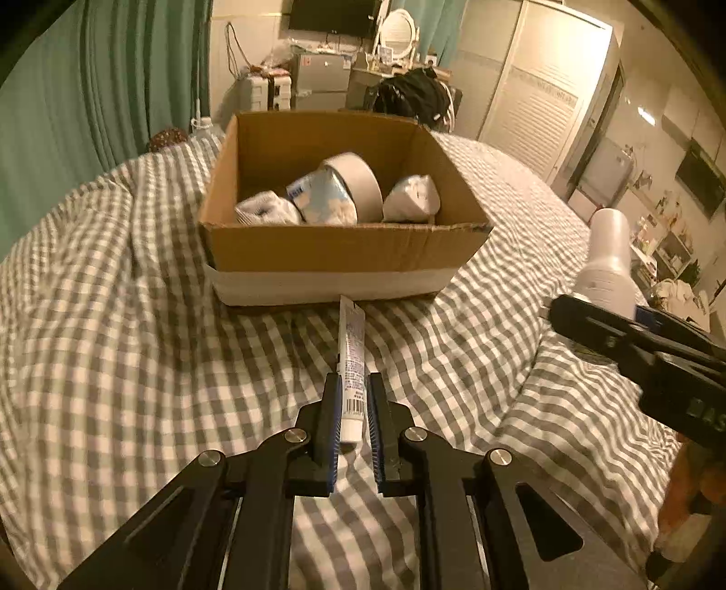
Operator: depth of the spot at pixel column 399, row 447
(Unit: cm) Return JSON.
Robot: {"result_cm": 8}
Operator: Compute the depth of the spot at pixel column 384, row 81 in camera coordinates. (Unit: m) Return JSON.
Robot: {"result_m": 1.16}
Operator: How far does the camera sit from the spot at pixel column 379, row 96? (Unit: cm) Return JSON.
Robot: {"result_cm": 120}
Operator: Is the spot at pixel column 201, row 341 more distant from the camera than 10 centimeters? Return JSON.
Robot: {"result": true}
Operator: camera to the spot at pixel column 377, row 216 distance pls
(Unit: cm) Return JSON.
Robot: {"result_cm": 26}
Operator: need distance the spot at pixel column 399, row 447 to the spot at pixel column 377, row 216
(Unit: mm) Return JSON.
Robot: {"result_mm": 230}
